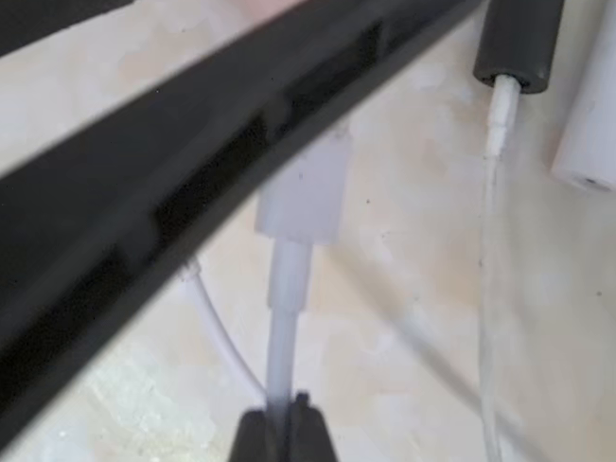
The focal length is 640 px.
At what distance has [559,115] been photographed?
0.22 meters

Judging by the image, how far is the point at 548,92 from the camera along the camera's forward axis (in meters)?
0.22

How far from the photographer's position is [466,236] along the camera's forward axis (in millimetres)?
223

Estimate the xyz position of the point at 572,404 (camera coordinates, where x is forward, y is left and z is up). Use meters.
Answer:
(0.222, -0.084, -0.049)

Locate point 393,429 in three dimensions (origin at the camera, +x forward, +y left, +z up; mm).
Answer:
(222, -26, -56)

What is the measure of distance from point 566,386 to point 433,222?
6.3cm

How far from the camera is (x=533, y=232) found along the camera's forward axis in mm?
223

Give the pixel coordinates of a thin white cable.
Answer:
(492, 293)

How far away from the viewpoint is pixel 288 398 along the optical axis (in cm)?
10.5

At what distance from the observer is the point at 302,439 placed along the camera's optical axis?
0.09 metres

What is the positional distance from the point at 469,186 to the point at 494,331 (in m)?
0.04

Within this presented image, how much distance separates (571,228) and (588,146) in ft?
0.09

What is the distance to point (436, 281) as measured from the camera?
223 millimetres

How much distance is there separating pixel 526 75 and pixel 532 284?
0.213 feet

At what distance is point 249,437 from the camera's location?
0.312ft
